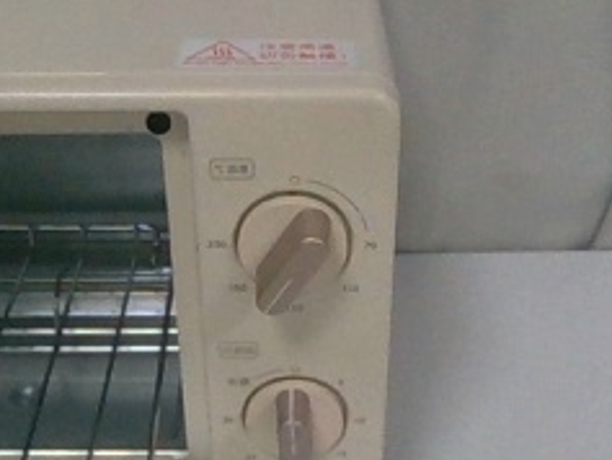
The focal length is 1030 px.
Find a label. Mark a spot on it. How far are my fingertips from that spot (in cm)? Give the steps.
Where the fingertips would meet: at (358, 434), depth ~ 10.0 cm
Label: at (205, 50), depth ~ 32.4 cm
Forward = object depth - fingertip depth = 32.4 - 10.0 = 22.4 cm
Right of the fingertips ~ -3.1 cm
Down from the fingertips ~ -7.1 cm
Total distance = sqrt(forward**2 + right**2 + down**2) = sqrt(22.4**2 + (-3.1)**2 + (-7.1)**2) = 23.7 cm
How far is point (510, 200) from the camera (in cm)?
57.2
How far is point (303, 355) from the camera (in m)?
0.35
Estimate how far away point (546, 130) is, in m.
0.54
